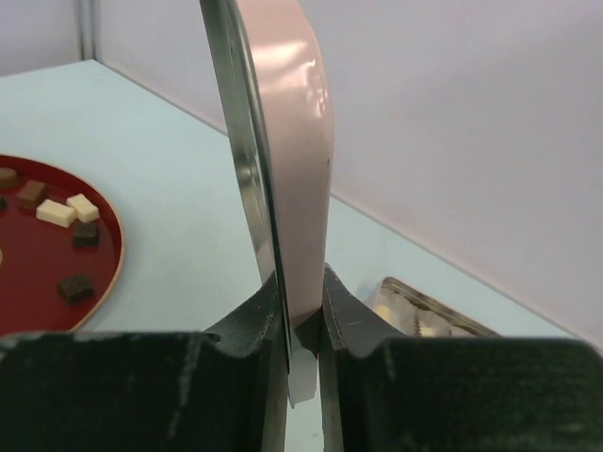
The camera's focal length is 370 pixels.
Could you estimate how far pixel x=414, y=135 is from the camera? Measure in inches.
From the lens, pixel x=414, y=135 is about 22.5 inches away.
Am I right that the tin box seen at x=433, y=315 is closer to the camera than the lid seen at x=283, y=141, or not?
no
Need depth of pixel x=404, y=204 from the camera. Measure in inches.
Along the camera's viewing axis, pixel x=404, y=204 is 25.0 inches out.
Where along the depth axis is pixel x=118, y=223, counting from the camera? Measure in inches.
Pixel x=118, y=223 sits 17.1 inches from the camera.
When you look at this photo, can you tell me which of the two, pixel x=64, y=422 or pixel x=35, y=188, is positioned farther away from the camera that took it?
Seen from the camera, of pixel x=64, y=422 and pixel x=35, y=188 the further one is pixel x=35, y=188.
